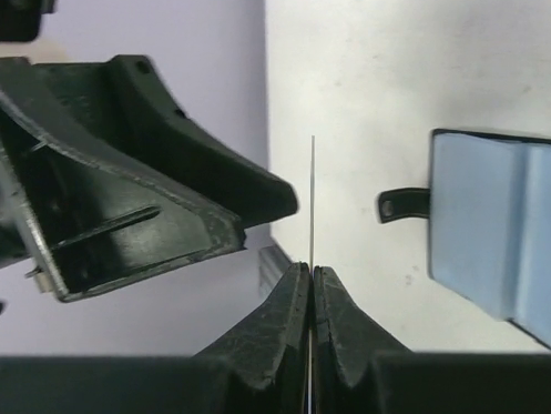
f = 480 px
Query: Compared with point [335, 141], is point [548, 193] farther from the camera? (Y/N)
Result: N
Query: Compared with point [245, 140], is point [490, 284] farther from the camera? (Y/N)
Result: N
Query: How far away does point [192, 178] sit from the point where this was shot? (in cm)
Result: It's 23.1 cm away.
Query: Tell me the distance between point [192, 178] and point [245, 140]. (in cm)
Result: The distance is about 50.3 cm.
Query: Could you work out the distance between point [490, 284] and point [33, 248]? (in cm)
Result: Around 22.6 cm.
Query: From the viewpoint of this shot, is point [541, 41] under 48 cm away? (Y/N)
Result: Y
Query: How far away from the viewer does point [33, 248] sit? (in cm)
Result: About 20.3 cm.
